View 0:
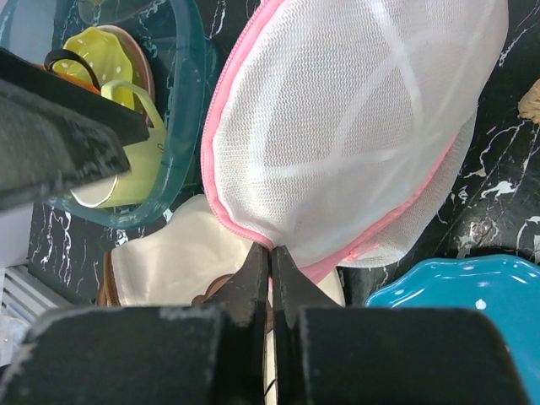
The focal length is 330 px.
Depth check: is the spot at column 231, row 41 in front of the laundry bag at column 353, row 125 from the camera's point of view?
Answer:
No.
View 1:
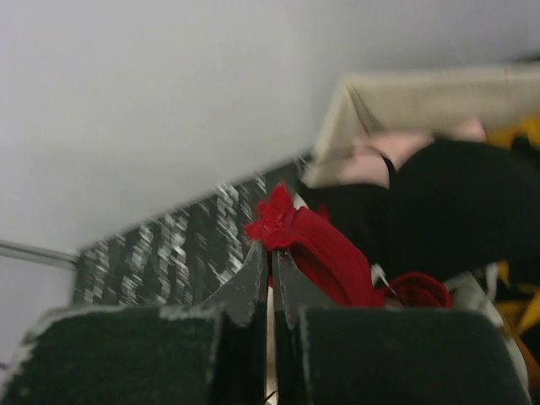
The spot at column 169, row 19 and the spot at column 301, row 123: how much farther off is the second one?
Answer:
Around 18 centimetres.
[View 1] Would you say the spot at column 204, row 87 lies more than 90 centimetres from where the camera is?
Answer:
No.
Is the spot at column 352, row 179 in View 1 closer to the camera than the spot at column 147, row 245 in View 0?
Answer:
No.
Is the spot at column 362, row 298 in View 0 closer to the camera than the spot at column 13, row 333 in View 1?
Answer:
Yes.
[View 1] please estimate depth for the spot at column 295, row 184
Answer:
Around 60 centimetres.
